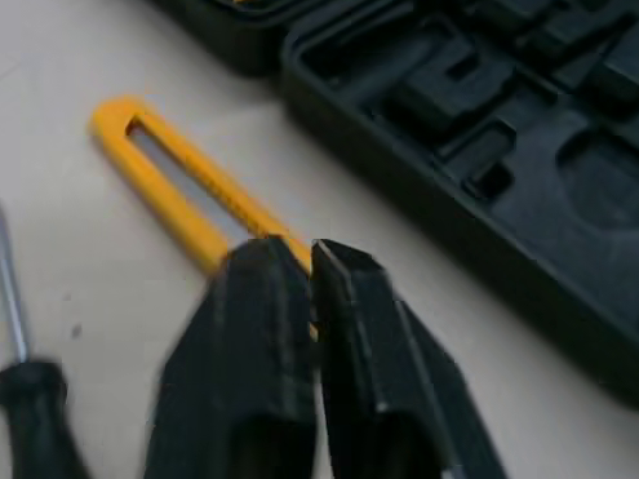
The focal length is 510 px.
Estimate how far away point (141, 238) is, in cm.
19.3
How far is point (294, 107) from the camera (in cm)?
21.5
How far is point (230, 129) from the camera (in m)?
0.222
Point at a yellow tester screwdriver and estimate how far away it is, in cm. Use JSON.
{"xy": [198, 202], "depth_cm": 20.0}
